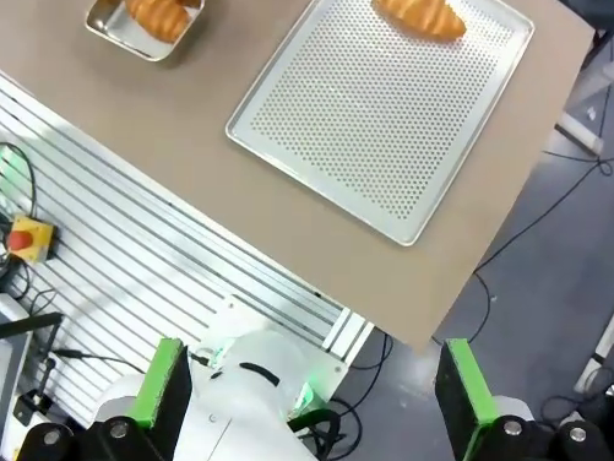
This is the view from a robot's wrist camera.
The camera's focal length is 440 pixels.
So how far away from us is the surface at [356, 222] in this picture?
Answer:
Measured from the camera, the surface at [356, 222] is 604 millimeters away.
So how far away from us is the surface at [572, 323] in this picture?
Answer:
Measured from the camera, the surface at [572, 323] is 1424 millimeters away.
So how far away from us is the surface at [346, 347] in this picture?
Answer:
Measured from the camera, the surface at [346, 347] is 742 millimeters away.
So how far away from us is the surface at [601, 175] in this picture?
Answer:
Measured from the camera, the surface at [601, 175] is 1413 millimeters away.
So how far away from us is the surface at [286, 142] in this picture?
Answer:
Measured from the camera, the surface at [286, 142] is 609 millimeters away.
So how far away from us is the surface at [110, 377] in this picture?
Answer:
Measured from the camera, the surface at [110, 377] is 772 millimeters away.
